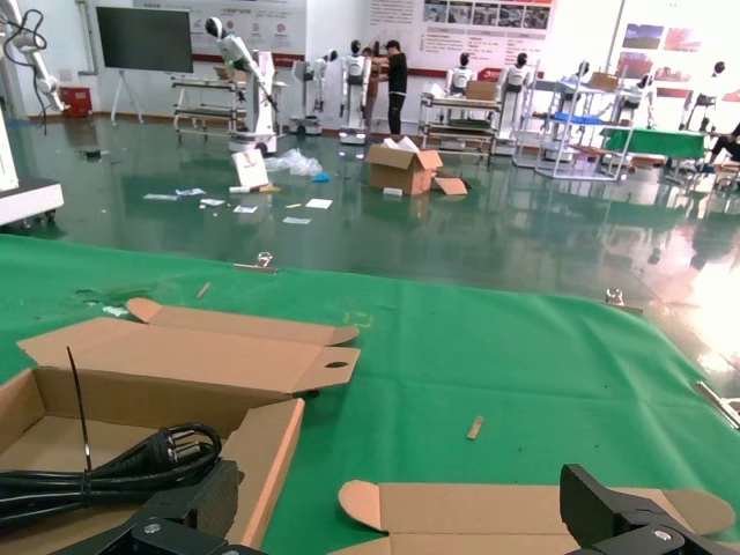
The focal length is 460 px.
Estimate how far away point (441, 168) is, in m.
4.871
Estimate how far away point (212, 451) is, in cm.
35.6
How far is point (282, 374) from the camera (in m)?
0.430
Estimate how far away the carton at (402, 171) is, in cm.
406.9
